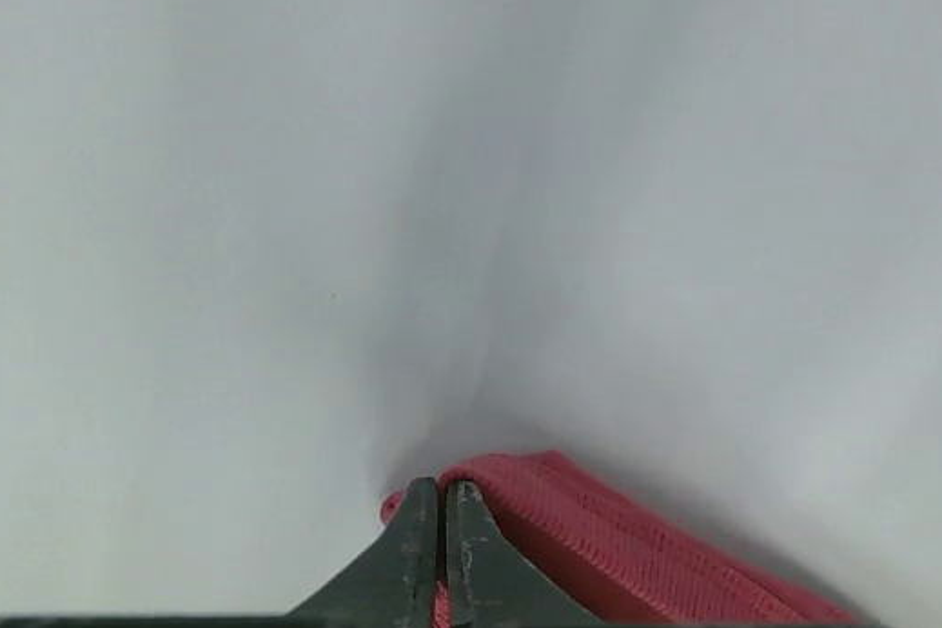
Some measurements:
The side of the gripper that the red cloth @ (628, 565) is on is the right.
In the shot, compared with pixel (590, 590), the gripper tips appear higher.
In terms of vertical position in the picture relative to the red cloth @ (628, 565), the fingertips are further up.
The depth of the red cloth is 16.0 centimetres.
